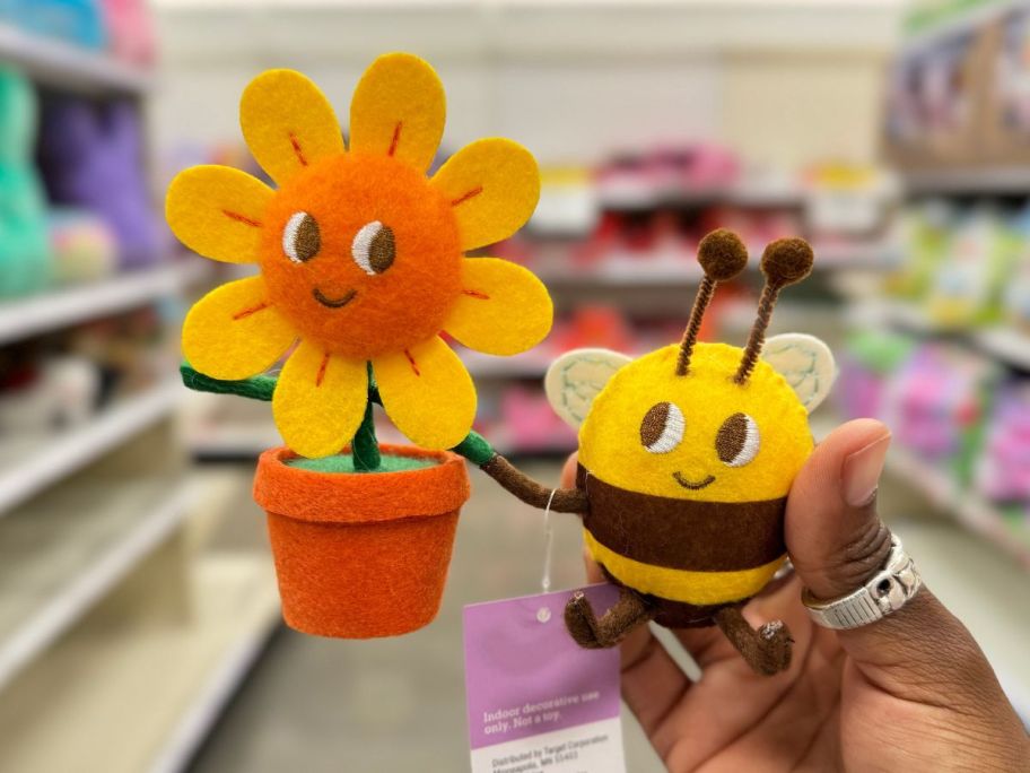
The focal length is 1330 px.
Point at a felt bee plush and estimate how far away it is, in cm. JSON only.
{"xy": [689, 465], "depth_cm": 26.8}
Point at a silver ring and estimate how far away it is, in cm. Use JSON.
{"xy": [870, 595], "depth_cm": 28.5}
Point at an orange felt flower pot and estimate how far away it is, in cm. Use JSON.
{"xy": [360, 540], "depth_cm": 27.2}
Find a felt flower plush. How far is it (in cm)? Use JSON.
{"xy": [359, 257], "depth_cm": 25.6}
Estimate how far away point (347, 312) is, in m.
0.26
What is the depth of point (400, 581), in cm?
27.6
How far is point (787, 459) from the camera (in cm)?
27.4
